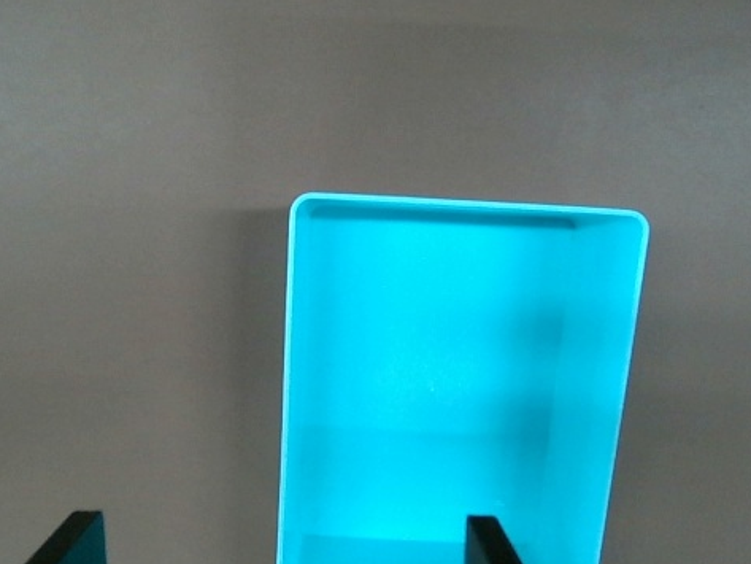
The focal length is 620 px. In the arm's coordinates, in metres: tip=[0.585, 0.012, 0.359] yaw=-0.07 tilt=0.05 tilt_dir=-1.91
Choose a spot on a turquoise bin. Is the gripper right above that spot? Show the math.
Turquoise bin: at (459, 332)
Where the gripper would land: (319, 307)
Error right in the picture: about 0.117 m
Error up in the picture: about -0.022 m
Picture right, in the arm's axes = (cos(yaw), sin(yaw)) = (cos(-0.07), sin(-0.07)) = (0.998, -0.070)
Picture up, in the arm's axes = (-sin(yaw), cos(yaw)) = (0.070, 0.998)
Move = error right * picture right + error up * picture up = 0.117 * (0.998, -0.070) + (-0.022) * (0.070, 0.998) = (0.115, -0.030) m
Target = tip + move = (0.585, 0.012) + (0.115, -0.030) = (0.700, -0.018) m
Length of the move = sqrt(0.115^2 + (-0.030)^2) = 0.119 m
Lined up (within 0.02 m)? 0.119 >= 0.02, so no
